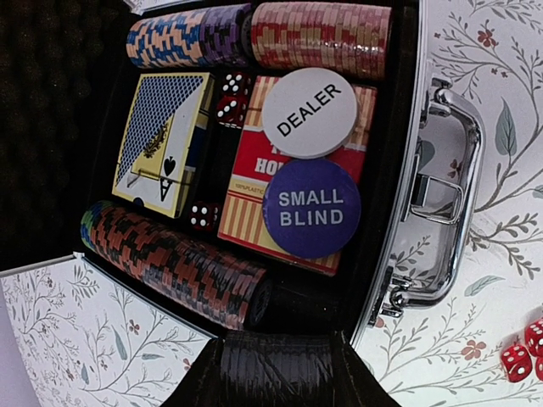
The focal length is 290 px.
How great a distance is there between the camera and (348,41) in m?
0.114

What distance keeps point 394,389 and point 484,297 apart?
7.5 cm

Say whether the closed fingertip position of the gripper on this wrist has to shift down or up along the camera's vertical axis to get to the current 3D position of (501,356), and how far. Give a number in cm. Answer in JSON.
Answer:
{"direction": "down", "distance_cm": 3.7}

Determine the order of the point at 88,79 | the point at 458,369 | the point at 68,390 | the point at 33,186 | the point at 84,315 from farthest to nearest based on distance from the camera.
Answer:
1. the point at 68,390
2. the point at 84,315
3. the point at 88,79
4. the point at 33,186
5. the point at 458,369

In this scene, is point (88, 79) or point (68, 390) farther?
point (68, 390)

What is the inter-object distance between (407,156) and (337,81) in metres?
0.049

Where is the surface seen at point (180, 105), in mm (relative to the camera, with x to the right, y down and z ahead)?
(-57, -59, 165)

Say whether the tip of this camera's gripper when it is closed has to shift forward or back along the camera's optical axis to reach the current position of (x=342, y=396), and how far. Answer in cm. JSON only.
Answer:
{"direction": "back", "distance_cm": 2.9}

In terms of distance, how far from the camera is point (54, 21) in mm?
124

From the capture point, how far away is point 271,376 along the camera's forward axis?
2.65 inches

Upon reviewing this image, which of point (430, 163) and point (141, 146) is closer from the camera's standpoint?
point (430, 163)

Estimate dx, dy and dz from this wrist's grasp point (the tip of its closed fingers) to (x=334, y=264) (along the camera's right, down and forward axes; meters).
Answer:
(0.027, -0.023, 0.036)

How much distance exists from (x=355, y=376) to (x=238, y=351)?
0.036m

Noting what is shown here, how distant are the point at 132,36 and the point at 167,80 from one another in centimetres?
4.4

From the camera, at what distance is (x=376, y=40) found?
0.354ft

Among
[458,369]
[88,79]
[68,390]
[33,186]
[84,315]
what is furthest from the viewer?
[68,390]

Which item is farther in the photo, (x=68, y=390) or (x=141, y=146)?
(x=68, y=390)

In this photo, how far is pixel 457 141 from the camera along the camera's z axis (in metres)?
0.131

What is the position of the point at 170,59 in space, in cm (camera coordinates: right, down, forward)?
(-6.6, -9.2, 16.3)

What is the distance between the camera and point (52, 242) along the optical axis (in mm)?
171

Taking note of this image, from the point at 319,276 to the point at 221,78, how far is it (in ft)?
0.418

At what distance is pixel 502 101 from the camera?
120 millimetres

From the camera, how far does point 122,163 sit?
183 mm

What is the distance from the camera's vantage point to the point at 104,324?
8.98 inches

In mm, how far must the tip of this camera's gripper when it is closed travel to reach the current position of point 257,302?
42

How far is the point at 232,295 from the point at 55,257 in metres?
0.145

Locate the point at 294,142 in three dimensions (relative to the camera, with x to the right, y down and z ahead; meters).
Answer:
(0.010, -0.027, 0.131)
